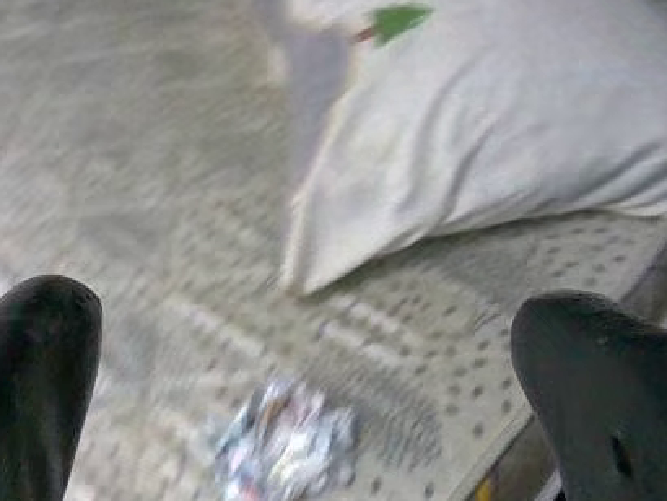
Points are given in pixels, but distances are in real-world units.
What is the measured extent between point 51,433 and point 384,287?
16.88 inches

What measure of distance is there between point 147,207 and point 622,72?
39.0 cm

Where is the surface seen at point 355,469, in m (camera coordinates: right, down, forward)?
(0.013, 0.136, 0.405)

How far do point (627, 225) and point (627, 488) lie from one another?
1.663 feet

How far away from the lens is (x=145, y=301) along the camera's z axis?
1.642ft

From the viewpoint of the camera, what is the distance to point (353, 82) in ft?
1.618

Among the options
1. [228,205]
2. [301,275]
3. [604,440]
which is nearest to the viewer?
[604,440]

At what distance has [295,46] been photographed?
562mm

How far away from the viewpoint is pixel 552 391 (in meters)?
0.093

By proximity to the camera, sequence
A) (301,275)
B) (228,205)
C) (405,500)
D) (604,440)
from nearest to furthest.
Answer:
(604,440), (405,500), (301,275), (228,205)

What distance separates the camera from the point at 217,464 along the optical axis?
409mm

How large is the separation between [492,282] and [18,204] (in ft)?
1.381

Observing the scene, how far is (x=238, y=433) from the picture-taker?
0.398 meters

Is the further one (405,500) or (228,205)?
(228,205)

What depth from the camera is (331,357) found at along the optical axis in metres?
0.461

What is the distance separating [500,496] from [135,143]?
1.485ft

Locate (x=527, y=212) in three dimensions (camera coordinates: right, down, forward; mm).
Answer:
(143, -28, 508)

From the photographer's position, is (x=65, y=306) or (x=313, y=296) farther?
(x=313, y=296)

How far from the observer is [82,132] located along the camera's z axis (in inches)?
25.86

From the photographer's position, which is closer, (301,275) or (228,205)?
(301,275)

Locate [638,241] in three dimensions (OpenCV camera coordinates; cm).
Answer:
(23.2, -0.6, 53.0)

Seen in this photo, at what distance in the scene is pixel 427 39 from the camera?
0.497 metres

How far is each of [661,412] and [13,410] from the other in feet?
0.219
